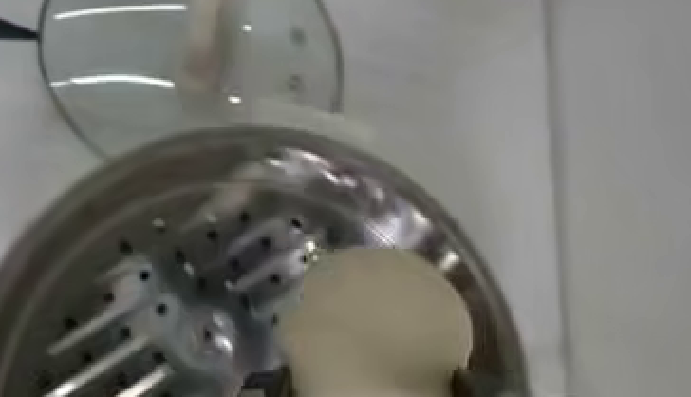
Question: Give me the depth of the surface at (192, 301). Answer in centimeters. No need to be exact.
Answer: 37

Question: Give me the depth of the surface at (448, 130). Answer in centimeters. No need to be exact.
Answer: 66

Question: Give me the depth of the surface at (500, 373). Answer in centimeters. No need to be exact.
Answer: 35

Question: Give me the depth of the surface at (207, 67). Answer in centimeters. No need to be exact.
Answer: 55

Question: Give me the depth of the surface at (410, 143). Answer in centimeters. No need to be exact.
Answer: 64

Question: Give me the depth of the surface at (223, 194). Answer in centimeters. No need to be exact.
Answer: 39

